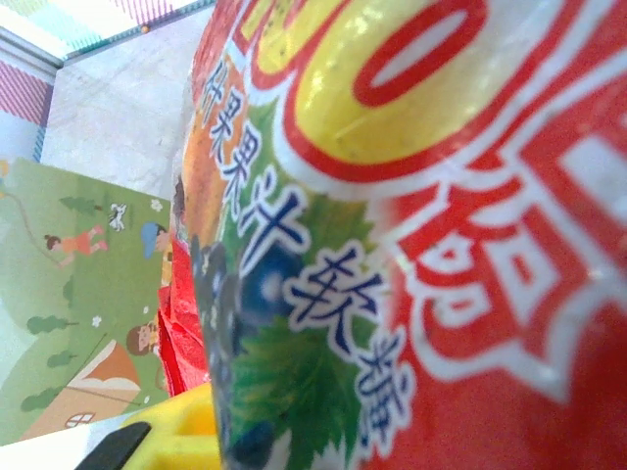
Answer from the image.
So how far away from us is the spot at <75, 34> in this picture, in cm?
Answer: Approximately 65.5cm.
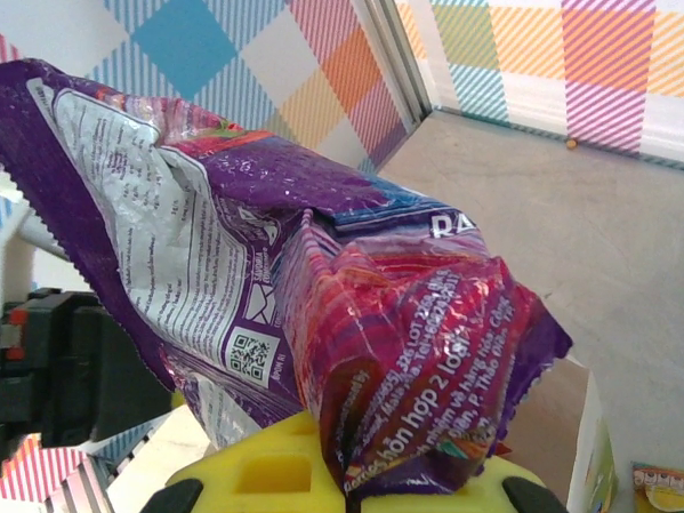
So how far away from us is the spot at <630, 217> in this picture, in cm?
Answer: Approximately 47.9cm.
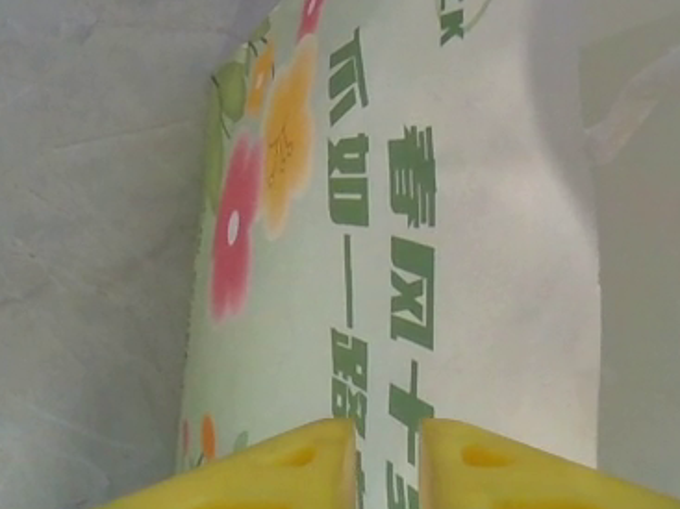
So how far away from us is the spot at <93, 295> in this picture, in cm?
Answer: Approximately 32.3cm.
